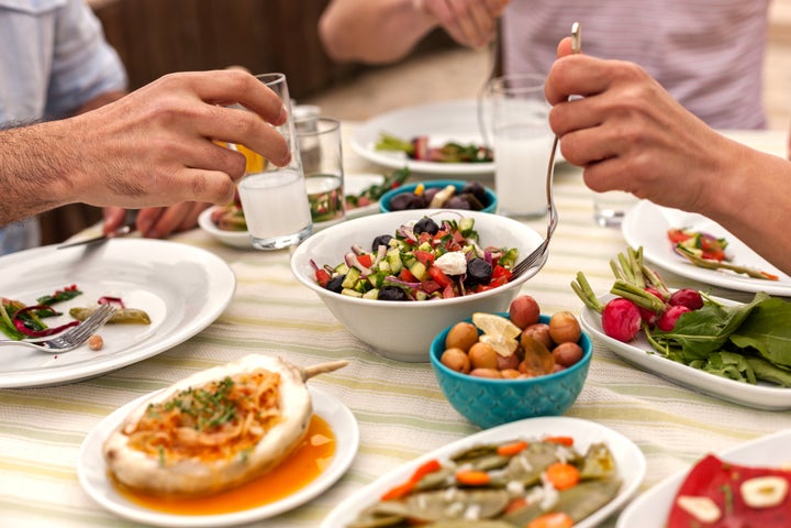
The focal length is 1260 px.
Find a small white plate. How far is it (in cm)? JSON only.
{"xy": [244, 235], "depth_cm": 120.6}
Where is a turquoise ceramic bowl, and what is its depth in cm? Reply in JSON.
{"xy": [510, 392], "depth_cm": 83.5}
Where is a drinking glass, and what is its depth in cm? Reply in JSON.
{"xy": [276, 188], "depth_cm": 105.7}
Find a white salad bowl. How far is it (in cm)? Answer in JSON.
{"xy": [408, 316], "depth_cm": 92.0}
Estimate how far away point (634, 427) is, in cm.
87.9
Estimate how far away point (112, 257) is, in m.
1.174
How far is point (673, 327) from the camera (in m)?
0.932
